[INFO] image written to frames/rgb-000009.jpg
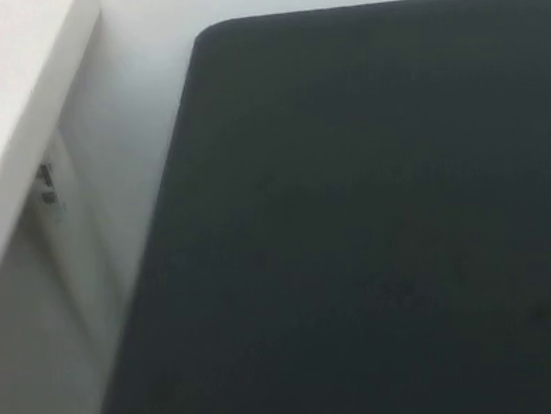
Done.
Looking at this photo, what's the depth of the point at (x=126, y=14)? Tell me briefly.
The point at (x=126, y=14) sits about 588 millimeters away.
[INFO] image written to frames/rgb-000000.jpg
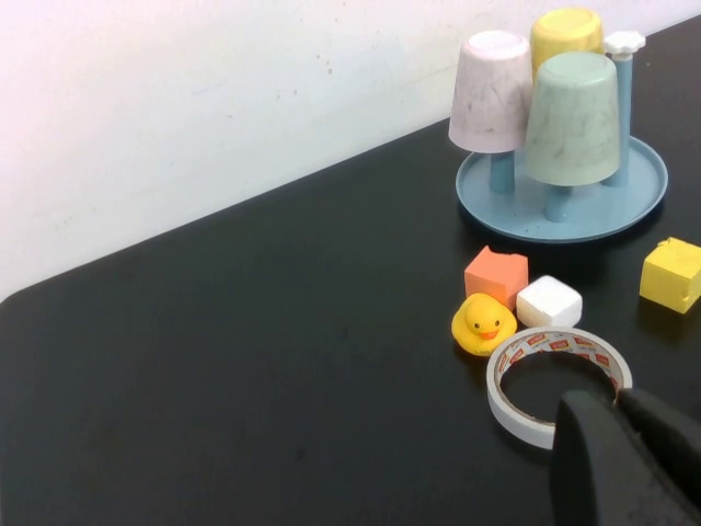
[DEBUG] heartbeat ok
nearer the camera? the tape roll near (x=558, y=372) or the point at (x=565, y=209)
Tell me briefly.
Looks like the tape roll near (x=558, y=372).
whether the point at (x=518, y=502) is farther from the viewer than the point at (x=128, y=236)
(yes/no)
No
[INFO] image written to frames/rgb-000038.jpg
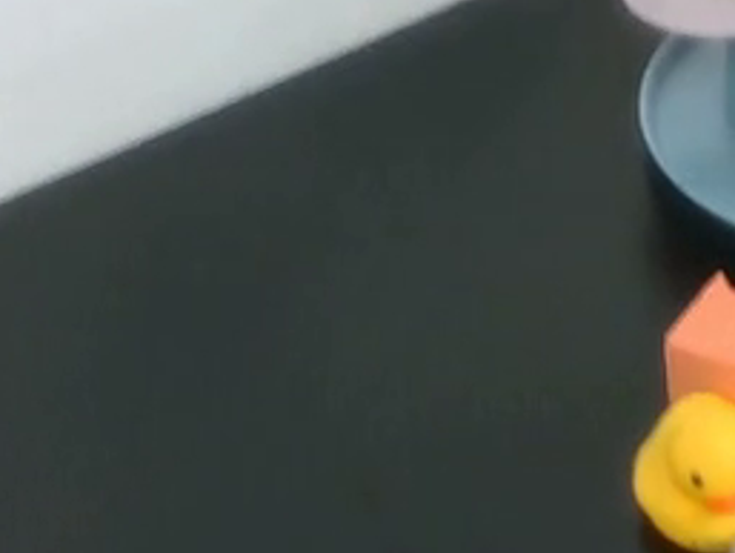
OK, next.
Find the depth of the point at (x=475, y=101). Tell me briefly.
It's roughly 740 millimeters from the lens.
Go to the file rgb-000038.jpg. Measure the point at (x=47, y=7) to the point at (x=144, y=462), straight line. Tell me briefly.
Roughly 219 millimeters.
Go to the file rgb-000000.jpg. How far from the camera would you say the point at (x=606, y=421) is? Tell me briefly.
Close to 98 millimeters.
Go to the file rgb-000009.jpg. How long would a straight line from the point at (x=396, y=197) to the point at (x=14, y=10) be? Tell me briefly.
I'd say 277 millimeters.
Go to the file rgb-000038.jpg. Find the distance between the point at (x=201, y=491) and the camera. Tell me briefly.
I'd estimate 588 millimeters.
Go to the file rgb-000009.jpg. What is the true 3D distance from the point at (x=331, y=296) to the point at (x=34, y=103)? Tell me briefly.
It's about 198 millimeters.
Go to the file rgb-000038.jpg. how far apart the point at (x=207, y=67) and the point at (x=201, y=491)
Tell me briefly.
Roughly 251 millimeters.
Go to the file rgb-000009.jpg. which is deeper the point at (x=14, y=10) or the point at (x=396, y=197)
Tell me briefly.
It's the point at (x=14, y=10).
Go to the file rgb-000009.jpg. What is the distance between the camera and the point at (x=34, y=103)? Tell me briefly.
Depth: 477 millimeters.
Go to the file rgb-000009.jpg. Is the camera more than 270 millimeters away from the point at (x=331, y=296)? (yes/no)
Yes
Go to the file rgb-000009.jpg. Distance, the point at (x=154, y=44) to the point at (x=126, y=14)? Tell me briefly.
27 millimeters or so.
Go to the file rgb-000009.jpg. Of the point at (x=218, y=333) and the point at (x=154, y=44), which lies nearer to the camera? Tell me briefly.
Pretty sure it's the point at (x=218, y=333).
